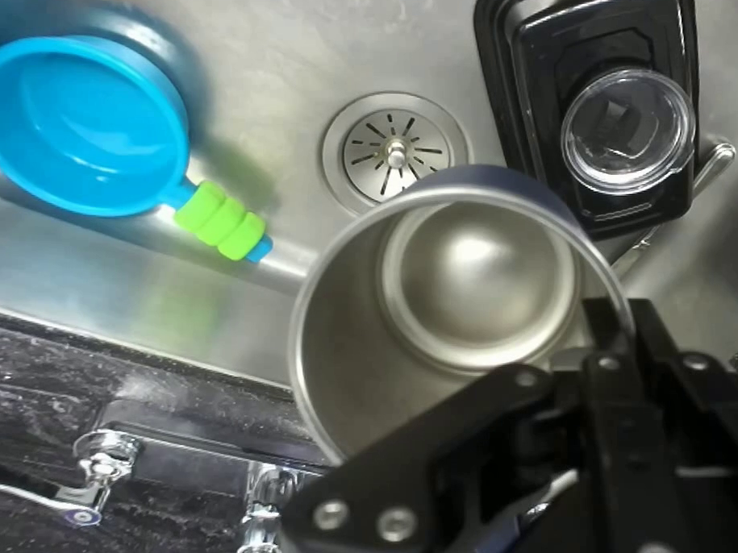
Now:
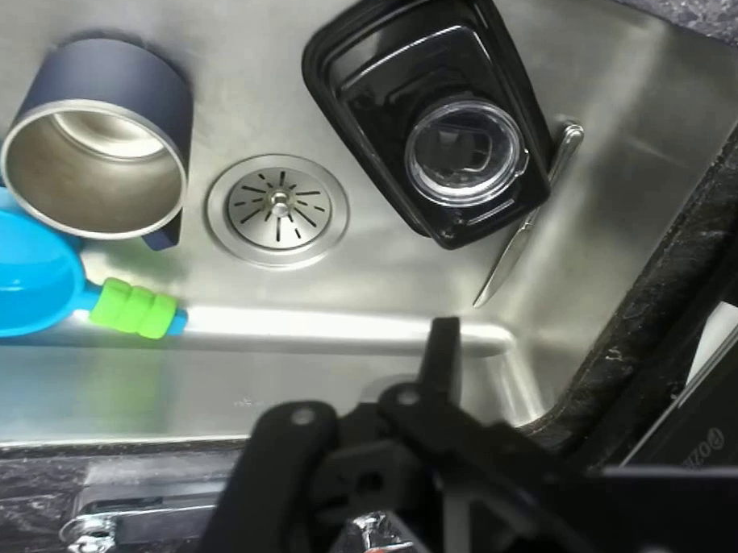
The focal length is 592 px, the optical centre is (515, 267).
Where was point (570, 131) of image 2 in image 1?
[721, 150]
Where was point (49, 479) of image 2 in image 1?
[83, 378]
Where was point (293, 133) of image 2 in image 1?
[440, 75]
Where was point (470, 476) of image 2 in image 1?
on the gripper
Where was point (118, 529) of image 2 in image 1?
[138, 457]
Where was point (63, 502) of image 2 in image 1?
[86, 411]
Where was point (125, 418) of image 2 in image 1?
[178, 336]
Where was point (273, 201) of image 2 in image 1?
[390, 150]
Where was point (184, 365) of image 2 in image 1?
[248, 300]
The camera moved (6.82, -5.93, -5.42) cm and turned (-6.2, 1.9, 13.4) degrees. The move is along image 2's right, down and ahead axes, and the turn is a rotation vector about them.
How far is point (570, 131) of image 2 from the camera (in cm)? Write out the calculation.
In image 1: (721, 150)
Lens distortion: small
With the camera's turn undone = (721, 150) rotated by (6.2, -1.9, -13.4) degrees = (665, 40)
Parallax in x = 665 - 570 = 95 px
Pixels from centre = 665 - 515 = 150 px
Depth = (focal length * move right - pixels from centre * move ahead) / parallax = (592 * 6.82 - 150 * (-5.42)) / 95 = (4037.44 - (-813)) / 95 = 4850.44 / 95 = 51.1 cm
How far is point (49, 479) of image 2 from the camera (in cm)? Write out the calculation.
In image 1: (83, 378)
Lens distortion: small
With the camera's turn undone = (83, 378) rotated by (6.2, -1.9, -13.4) degrees = (93, 414)
Parallax in y = 414 - 479 = -65 px
Pixels from centre = 414 - 267 = 147 px
Depth = (focal length * move down - pixels from centre * move ahead) / parallax = (592 * (-5.93) - 147 * (-5.42)) / (-65) = (-3510.56 - (-796.74)) / (-65) = -2713.82 / (-65) = 41.8 cm
